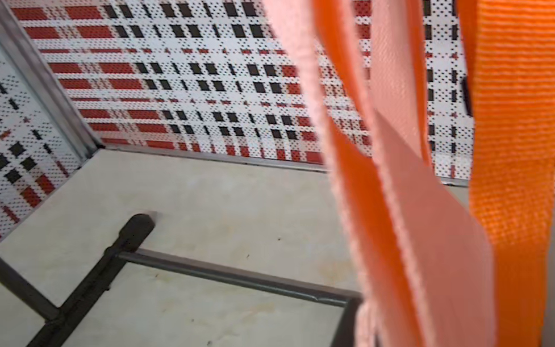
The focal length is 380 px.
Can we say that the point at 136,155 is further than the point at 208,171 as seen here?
Yes

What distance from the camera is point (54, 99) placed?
34.15 inches

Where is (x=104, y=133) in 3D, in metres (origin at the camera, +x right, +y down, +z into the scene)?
(-0.348, -0.089, 0.928)

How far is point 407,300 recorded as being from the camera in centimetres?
6.4

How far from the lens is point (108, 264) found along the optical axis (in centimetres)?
65.2

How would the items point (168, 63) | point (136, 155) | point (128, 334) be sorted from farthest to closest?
point (136, 155) > point (168, 63) > point (128, 334)

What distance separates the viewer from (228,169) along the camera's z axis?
2.486ft

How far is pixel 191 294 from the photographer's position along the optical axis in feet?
1.951

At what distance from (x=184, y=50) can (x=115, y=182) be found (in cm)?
28.1

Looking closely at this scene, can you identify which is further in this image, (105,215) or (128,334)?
(105,215)

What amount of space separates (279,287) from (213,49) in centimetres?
35.7

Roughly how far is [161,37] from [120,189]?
0.908 ft

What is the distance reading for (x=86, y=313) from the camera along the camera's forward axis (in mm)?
625

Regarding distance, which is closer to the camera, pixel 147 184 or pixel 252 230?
pixel 252 230

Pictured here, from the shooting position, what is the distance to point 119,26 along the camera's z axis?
0.689 metres

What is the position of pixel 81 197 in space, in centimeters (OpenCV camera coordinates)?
(-33.4, 2.9, 81.4)

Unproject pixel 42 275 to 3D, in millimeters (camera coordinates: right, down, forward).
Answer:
(-329, 130, 704)

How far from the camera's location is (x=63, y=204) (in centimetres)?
81.4

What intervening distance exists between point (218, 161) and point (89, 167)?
26.6 cm

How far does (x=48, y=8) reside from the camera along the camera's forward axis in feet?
2.373

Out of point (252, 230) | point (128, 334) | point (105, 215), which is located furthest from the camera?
point (105, 215)

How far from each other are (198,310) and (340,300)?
18.8cm

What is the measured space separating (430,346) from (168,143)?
853mm
